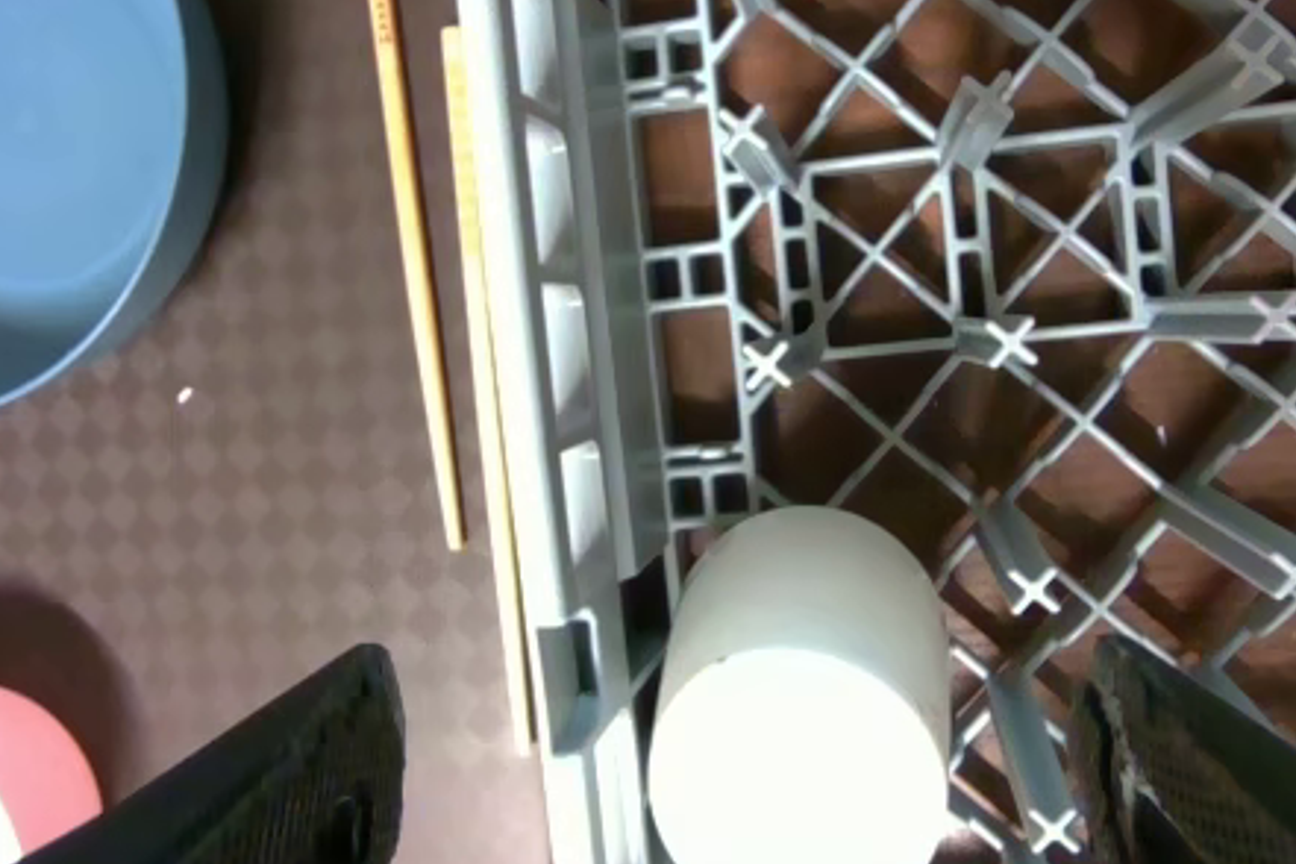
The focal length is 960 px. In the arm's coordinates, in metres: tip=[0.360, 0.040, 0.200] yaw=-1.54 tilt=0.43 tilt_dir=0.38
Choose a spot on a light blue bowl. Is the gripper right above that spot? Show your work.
Light blue bowl: at (10, 101)
Spot straight below the gripper: (828, 472)
Error right in the picture ≈ -0.289 m
Error up in the picture ≈ 0.124 m
Picture right, in the arm's axes = (cos(yaw), sin(yaw)) = (cos(-1.54), sin(-1.54)) = (0.031, -1.000)
Picture up, in the arm's axes = (-sin(yaw), cos(yaw)) = (1.000, 0.031)
Move = error right · picture right + error up · picture up = -0.289 · (0.031, -1.000) + 0.124 · (1.000, 0.031) = (0.115, 0.293) m
Target = tip + move = (0.360, 0.040) + (0.115, 0.293) = (0.475, 0.333) m
Length of the move = √(0.115² + 0.293²) = 0.315 m
Lined up (within 0.02 m)? 0.315 ≥ 0.02, so no
